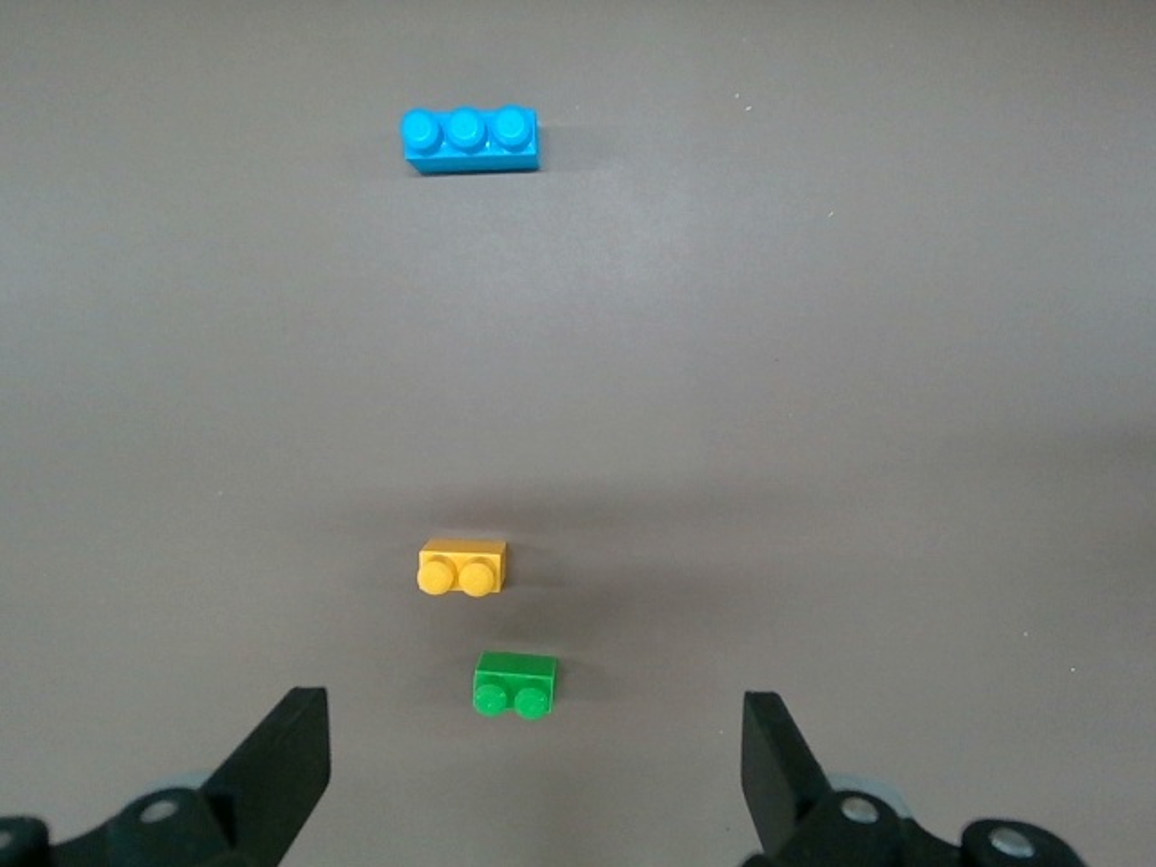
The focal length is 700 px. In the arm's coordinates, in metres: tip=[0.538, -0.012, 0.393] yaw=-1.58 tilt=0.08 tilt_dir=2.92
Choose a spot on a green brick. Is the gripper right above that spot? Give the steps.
Green brick: pixel (512, 681)
Spot straight below the gripper: (579, 437)
Offset right in the image ≈ -0.054 m
Offset up in the image ≈ -0.184 m
Image right, in the arm's axes = (cos(yaw), sin(yaw)) = (cos(-1.58), sin(-1.58)) = (-0.009, -1.000)
Image up, in the arm's axes = (-sin(yaw), cos(yaw)) = (1.000, -0.009)
Move = offset right · image right + offset up · image up = -0.054 · (-0.009, -1.000) + (-0.184) · (1.000, -0.009) = (-0.184, 0.056) m
New position = tip + move = (0.538, -0.012) + (-0.184, 0.056) = (0.354, 0.044) m
Length of the move = √((-0.184)² + 0.056²) = 0.192 m
Lined up (within 0.02 m)? 0.192 ≥ 0.02, so no
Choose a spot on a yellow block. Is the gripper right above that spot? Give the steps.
Yellow block: pixel (452, 564)
Spot straight below the gripper: (579, 437)
Offset right in the image ≈ -0.097 m
Offset up in the image ≈ -0.089 m
Image right, in the arm's axes = (cos(yaw), sin(yaw)) = (cos(-1.58), sin(-1.58)) = (-0.009, -1.000)
Image up, in the arm's axes = (-sin(yaw), cos(yaw)) = (1.000, -0.009)
Move = offset right · image right + offset up · image up = -0.097 · (-0.009, -1.000) + (-0.089) · (1.000, -0.009) = (-0.088, 0.098) m
New position = tip + move = (0.538, -0.012) + (-0.088, 0.098) = (0.450, 0.086) m
Length of the move = √((-0.088)² + 0.098²) = 0.132 m
Lined up (within 0.02 m)? 0.132 ≥ 0.02, so no
